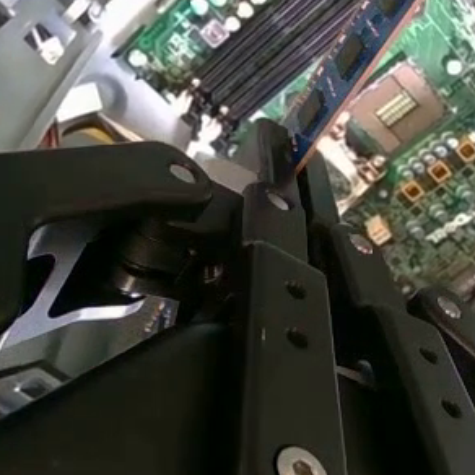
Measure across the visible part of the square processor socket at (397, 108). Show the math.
True size ≈ 4.1 cm
Endpoints: (367, 133), (429, 83)
Apparent size = sqrt((429 - 367)^2 + (133 - 83)^2) = 80 px
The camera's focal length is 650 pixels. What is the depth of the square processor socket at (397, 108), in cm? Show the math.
Depth = focal length * true size / apparent size = 650 * 4.1 / 80 = 33.3 cm
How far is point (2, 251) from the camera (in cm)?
7.7
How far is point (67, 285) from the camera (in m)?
0.104
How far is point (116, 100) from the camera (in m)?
0.347
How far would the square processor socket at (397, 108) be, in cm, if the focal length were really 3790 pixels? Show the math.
Depth = focal length * true size / apparent size = 3790 * 4.1 / 80 = 194.2 cm
